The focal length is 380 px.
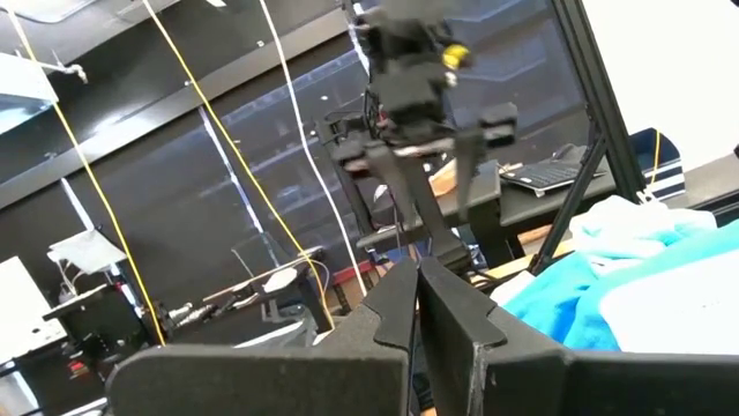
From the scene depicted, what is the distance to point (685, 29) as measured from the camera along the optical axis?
2732 millimetres

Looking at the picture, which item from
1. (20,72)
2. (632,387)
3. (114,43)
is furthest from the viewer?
(114,43)

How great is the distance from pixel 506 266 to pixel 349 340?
0.872m

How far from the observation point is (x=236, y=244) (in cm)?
332.6

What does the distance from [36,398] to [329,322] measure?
2927 millimetres

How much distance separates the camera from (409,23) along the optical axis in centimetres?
33.2

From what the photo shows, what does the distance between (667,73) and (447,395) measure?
368.3 centimetres

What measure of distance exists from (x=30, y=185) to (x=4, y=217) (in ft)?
1.326

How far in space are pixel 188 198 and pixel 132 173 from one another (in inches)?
21.74

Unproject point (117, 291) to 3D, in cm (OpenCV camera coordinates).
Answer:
(-142.4, 44.3, 206.0)

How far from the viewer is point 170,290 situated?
3.417m

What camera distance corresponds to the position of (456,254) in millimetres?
621

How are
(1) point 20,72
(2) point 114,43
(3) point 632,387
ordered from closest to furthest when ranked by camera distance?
(3) point 632,387
(1) point 20,72
(2) point 114,43

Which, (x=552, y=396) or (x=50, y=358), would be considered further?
(x=50, y=358)

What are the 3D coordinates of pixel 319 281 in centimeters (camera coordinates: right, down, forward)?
(-36.2, 46.5, 251.6)

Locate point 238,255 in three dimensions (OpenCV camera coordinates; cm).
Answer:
(-118.6, 38.6, 328.9)

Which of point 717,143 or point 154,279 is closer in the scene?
point 717,143

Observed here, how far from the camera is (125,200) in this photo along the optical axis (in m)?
3.335

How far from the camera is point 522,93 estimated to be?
3032 millimetres

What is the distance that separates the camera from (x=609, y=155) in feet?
2.205

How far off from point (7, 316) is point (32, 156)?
138.9 centimetres

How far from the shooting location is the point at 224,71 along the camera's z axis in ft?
10.200

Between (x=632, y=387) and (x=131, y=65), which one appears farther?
(x=131, y=65)
